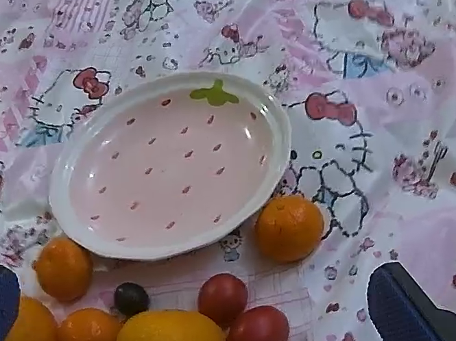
[request] i need to know: does the pink strawberry-pattern plate @ x=186, y=153 go farther from the camera or closer to the camera when it's moved to the red tomato @ x=258, y=333? Answer in JSON.
[reply] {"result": "closer"}
[request] When the pink strawberry-pattern plate @ x=186, y=153 is moved to the red tomato @ x=258, y=333, does it go right or left in the photo? Answer in JSON.
[reply] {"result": "right"}
[request] Which direction, right or left, would a robot push the orange @ x=289, y=231 to get it to the pink strawberry-pattern plate @ x=186, y=153? Answer in JSON.
[reply] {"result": "left"}
[request] Would the orange @ x=289, y=231 turn out narrow enough for fingers spreading to 0.03 m? Answer in JSON.
[reply] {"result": false}
[request] The pink strawberry-pattern plate @ x=186, y=153 remains still. In the picture, must the red tomato @ x=258, y=333 travel down or up to get to it? Answer in JSON.
[reply] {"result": "up"}
